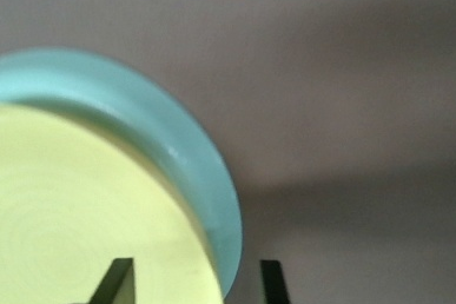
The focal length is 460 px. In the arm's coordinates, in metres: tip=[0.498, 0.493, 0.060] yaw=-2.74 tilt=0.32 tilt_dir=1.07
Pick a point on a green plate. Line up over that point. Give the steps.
Green plate: pixel (169, 132)
Where the gripper would land: (235, 209)
Offset right in the picture ≈ -0.030 m
Offset up in the picture ≈ 0.038 m
Picture right, in the arm's axes = (cos(yaw), sin(yaw)) = (cos(-2.74), sin(-2.74)) = (-0.920, -0.391)
Picture up, in the arm's axes = (-sin(yaw), cos(yaw)) = (0.391, -0.920)
Move = offset right * picture right + offset up * picture up = -0.030 * (-0.920, -0.391) + 0.038 * (0.391, -0.920) = (0.042, -0.023) m
New position = tip + move = (0.498, 0.493) + (0.042, -0.023) = (0.540, 0.470) m
Length of the move = sqrt(0.042^2 + (-0.023)^2) = 0.048 m
Lined up to begin with (within 0.02 m)? 0.048 >= 0.02, so no
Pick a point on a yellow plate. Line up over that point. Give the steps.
Yellow plate: pixel (27, 213)
Where the gripper would land: (235, 209)
Offset right in the picture ≈ -0.105 m
Offset up in the picture ≈ -0.007 m
Picture right, in the arm's axes = (cos(yaw), sin(yaw)) = (cos(-2.74), sin(-2.74)) = (-0.920, -0.391)
Picture up, in the arm's axes = (-sin(yaw), cos(yaw)) = (0.391, -0.920)
Move = offset right * picture right + offset up * picture up = -0.105 * (-0.920, -0.391) + (-0.007) * (0.391, -0.920) = (0.094, 0.047) m
New position = tip + move = (0.498, 0.493) + (0.094, 0.047) = (0.592, 0.540) m
Length of the move = sqrt(0.094^2 + 0.047^2) = 0.105 m
Lined up to begin with (within 0.02 m)? 0.105 >= 0.02, so no
